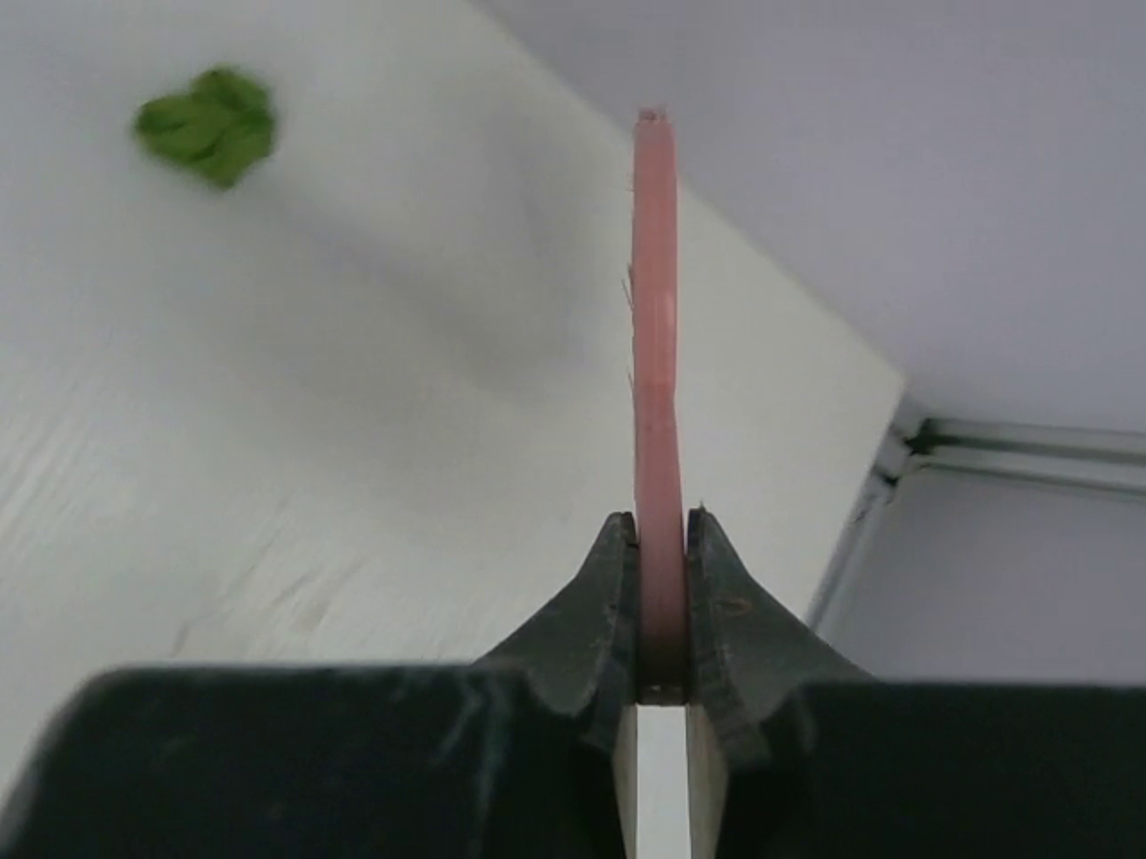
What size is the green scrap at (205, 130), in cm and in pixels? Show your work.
True size ≈ 4.1 cm
Edge pixels: (185, 171), (235, 70)
Apparent size = √((235 - 185)² + (171 - 70)²) = 113 px
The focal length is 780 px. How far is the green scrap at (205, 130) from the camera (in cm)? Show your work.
Depth = focal length × true size / apparent size = 780 × 4.1 / 113 = 28.3 cm
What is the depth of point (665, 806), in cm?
40.9
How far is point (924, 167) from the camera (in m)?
0.30
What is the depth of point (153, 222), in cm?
27.4
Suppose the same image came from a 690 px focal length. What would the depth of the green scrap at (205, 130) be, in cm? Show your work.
Depth = focal length × true size / apparent size = 690 × 4.1 / 113 = 25.0 cm
